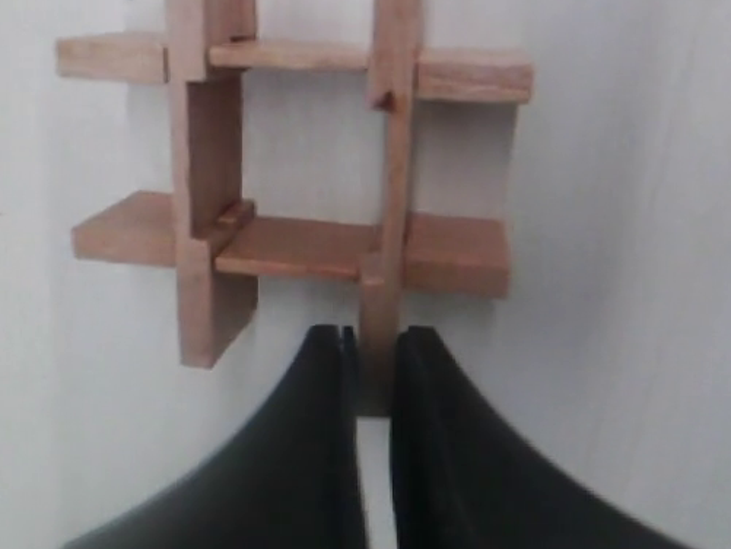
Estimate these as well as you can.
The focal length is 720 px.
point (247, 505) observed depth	2.6 in.
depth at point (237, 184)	5.4 in.
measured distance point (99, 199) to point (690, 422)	4.9 in.
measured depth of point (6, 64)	5.5 in.
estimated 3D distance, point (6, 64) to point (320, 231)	2.7 in.
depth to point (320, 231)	5.3 in.
